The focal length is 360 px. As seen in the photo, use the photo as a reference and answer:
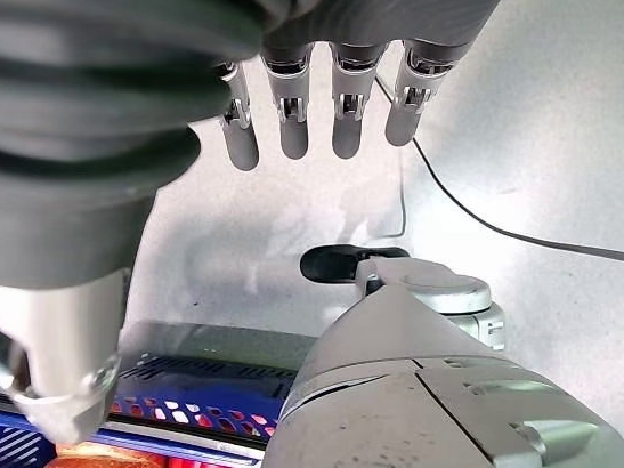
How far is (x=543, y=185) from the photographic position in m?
0.602

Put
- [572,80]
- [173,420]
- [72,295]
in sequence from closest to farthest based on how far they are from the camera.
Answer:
[72,295] < [173,420] < [572,80]

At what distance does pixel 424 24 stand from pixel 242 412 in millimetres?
421

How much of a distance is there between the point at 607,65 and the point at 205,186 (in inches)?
26.94

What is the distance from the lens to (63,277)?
0.061 m

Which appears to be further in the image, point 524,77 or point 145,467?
point 524,77

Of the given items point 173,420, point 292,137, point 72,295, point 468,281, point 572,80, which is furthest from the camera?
point 572,80

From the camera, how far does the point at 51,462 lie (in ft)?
1.514

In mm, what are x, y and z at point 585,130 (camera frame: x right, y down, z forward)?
(441, -167, 586)

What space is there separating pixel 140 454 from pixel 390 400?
1.622 ft

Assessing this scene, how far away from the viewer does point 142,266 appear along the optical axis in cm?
68.0

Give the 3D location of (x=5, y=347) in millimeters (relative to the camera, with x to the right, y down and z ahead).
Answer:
(-60, 22, 71)

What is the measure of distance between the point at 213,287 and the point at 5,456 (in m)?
0.349

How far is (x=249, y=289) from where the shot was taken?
666 millimetres

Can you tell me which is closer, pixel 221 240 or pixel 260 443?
pixel 260 443

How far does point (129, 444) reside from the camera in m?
0.370

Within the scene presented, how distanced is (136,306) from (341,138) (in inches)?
25.09

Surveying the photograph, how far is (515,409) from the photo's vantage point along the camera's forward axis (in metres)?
0.109

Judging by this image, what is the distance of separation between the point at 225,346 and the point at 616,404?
2.324 feet

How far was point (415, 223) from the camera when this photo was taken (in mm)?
636

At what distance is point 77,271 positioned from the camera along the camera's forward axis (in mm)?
62

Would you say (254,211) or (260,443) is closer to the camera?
(260,443)

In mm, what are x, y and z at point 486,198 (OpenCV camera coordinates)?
(295, -61, 614)
